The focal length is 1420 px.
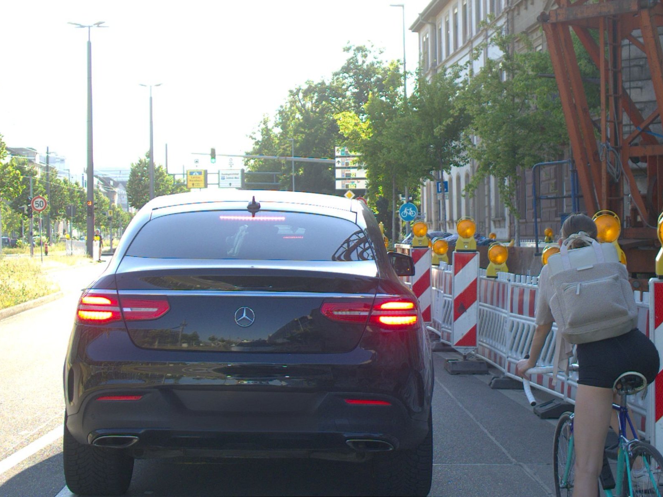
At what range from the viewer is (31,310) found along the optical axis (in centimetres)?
2455

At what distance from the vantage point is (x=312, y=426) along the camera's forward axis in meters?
6.99

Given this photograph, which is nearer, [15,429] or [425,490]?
[425,490]

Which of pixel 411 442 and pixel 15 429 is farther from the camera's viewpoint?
pixel 15 429

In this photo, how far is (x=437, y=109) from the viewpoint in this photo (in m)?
41.8

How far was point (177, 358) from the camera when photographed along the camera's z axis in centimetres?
695

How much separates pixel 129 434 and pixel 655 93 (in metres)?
12.0

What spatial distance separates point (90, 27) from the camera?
7435 centimetres

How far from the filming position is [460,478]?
8.88 meters

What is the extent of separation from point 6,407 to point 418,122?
3262cm

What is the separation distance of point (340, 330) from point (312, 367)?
233mm

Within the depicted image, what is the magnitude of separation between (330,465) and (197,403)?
1303mm

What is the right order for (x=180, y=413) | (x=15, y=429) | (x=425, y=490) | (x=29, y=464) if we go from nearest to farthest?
1. (x=180, y=413)
2. (x=425, y=490)
3. (x=29, y=464)
4. (x=15, y=429)

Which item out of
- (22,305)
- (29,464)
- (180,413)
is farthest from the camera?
(22,305)

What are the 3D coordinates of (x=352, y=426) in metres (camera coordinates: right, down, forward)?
(0.10, 0.87, 6.99)

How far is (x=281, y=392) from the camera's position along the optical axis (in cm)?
684

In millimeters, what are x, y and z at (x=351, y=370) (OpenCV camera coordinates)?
(99, 603, 7037)

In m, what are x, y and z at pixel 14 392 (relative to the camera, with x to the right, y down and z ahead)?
(-2.91, 1.31, 13.02)

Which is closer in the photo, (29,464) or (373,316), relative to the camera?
(373,316)

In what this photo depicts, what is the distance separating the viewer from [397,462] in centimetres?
762

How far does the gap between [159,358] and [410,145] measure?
3670 centimetres

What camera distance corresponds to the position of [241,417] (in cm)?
693

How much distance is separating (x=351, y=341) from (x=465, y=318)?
27.7 ft
